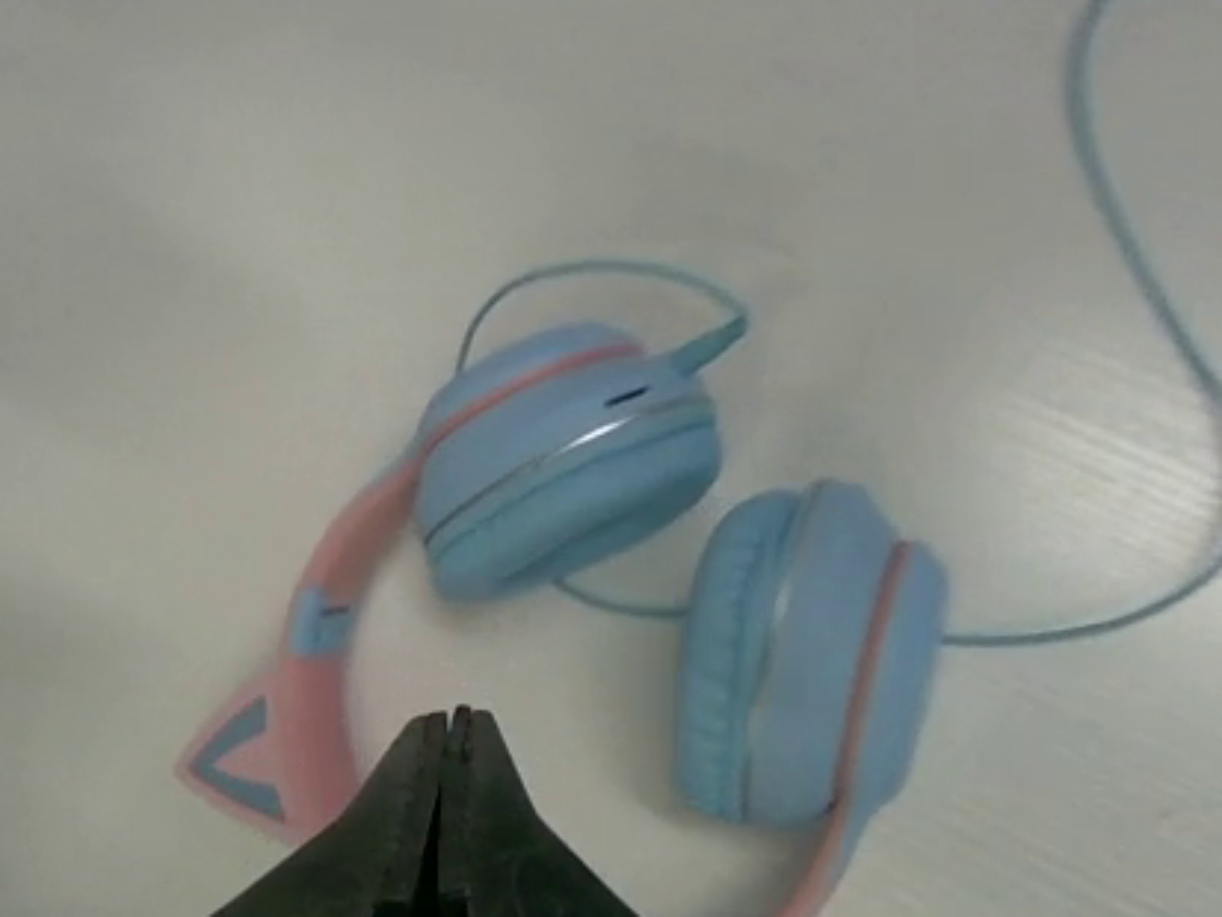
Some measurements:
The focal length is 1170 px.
**How wide must the gripper open to fit around the round ear cup at (x=788, y=678), in centimeters? Answer in JSON.**
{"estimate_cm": 5.4}

**Check the length of the round ear cup at (x=788, y=678). Use centimeters. Answer in JSON.**
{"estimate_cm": 8.0}

